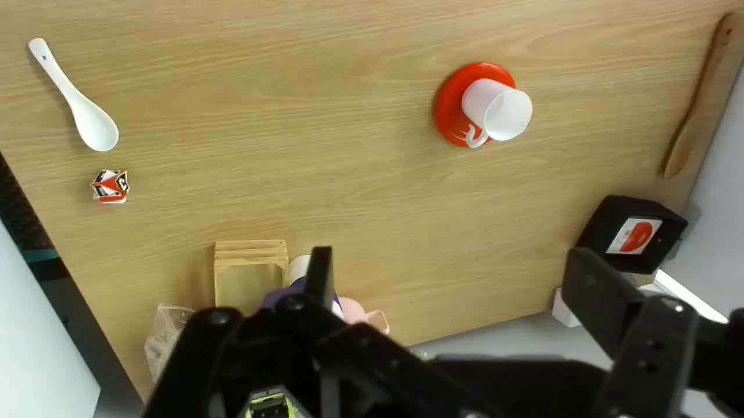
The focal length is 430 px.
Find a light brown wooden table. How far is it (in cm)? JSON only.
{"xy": [290, 145], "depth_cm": 63.9}
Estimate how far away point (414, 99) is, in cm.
65.0
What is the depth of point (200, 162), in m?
0.620
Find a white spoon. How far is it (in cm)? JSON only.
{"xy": [75, 98], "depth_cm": 53.1}
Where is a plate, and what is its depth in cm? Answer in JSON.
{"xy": [449, 107], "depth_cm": 66.1}
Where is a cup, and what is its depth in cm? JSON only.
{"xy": [487, 104], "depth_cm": 60.7}
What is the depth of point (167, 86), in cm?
55.5
